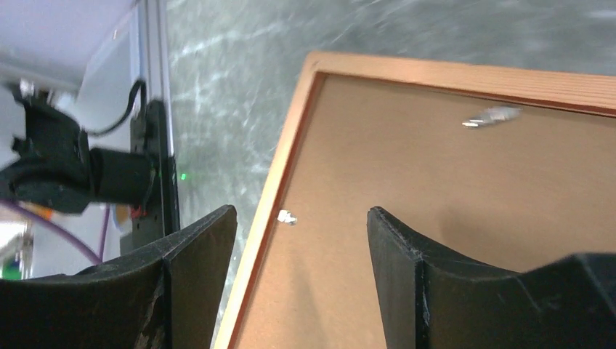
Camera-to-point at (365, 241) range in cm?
20.2 cm.
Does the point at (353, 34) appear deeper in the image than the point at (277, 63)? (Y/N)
N.
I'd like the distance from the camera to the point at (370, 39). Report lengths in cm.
23.0 cm.
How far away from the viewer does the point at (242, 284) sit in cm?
24.8 cm.
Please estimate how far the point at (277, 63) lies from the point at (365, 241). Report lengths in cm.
17.6 cm.
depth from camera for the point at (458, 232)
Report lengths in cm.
17.1 cm.
